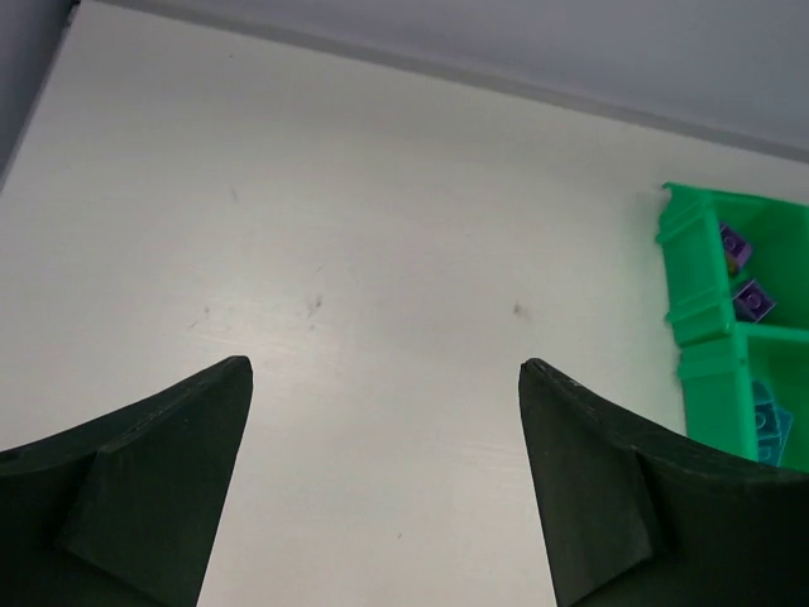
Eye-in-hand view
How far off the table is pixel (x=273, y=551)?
Its height is 0.0cm.
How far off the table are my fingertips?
The tips are 28.5cm up.
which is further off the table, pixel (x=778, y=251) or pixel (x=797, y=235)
It's pixel (x=797, y=235).
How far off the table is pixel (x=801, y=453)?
Its height is 2.5cm.
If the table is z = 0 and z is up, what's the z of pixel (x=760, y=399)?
Its height is 2.4cm.
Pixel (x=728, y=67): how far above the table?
Its height is 6.9cm.
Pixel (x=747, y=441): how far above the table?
Its height is 8.0cm.
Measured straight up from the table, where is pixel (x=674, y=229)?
Its height is 3.5cm.
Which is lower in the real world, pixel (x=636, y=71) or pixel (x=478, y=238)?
Pixel (x=478, y=238) is lower.
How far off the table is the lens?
The camera is at 43.1cm.
